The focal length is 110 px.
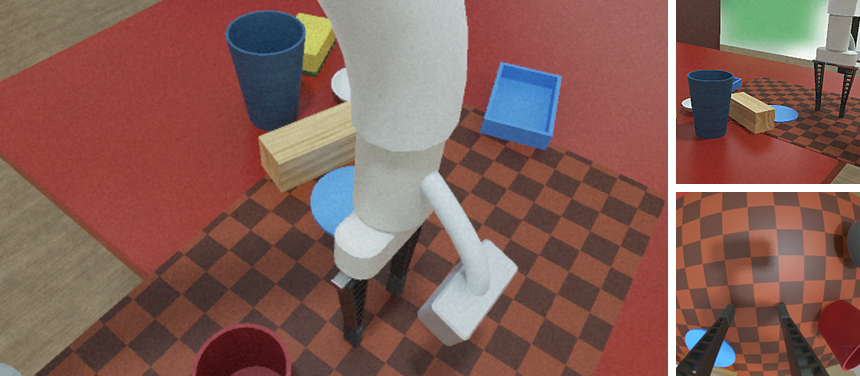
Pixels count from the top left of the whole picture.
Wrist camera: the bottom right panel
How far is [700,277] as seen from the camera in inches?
4.65

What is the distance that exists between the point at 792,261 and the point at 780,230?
0.037m

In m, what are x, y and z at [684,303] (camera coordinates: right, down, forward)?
(-0.123, 0.026, 0.126)

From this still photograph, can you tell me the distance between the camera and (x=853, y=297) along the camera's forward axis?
0.445ft

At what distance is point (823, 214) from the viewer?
0.106 m

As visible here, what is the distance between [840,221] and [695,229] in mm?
184

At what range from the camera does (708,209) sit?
98 millimetres

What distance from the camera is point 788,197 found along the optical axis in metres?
0.099

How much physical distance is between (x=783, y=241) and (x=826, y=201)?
0.283 feet

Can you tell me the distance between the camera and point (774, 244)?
0.114 metres

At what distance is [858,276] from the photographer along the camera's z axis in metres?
0.127

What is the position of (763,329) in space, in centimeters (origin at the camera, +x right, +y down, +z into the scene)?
(-0.6, 6.3, 14.1)

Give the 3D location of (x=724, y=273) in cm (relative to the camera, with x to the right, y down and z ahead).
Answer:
(-5.0, -1.3, 11.9)

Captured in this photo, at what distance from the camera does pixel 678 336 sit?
0.465ft

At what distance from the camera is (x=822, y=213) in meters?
0.105
